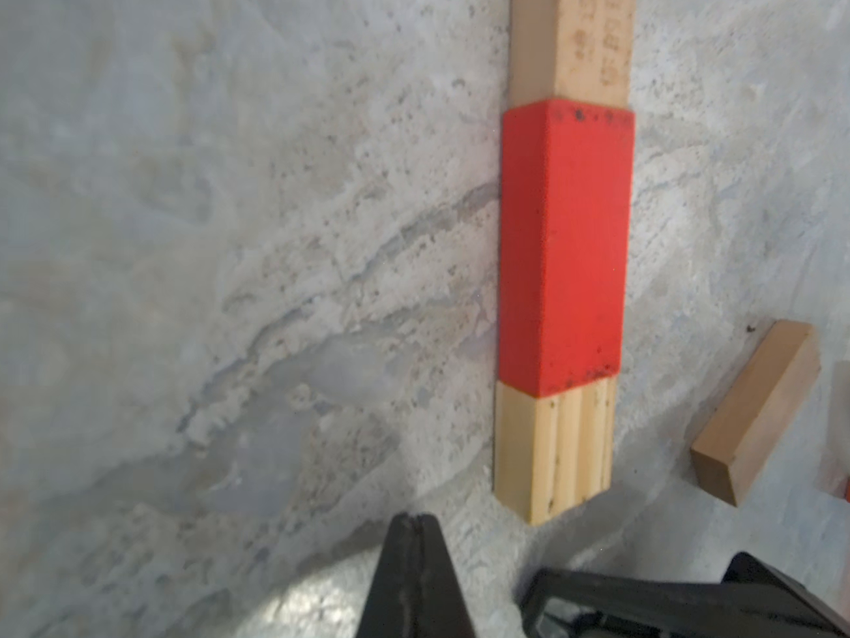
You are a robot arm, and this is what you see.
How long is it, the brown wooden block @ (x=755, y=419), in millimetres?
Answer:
77 millimetres
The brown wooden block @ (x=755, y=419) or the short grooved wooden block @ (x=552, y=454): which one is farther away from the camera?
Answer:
The brown wooden block
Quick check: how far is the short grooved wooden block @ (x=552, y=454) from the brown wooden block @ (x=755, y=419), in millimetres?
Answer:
111 millimetres
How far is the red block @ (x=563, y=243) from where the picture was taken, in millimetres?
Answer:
92 millimetres
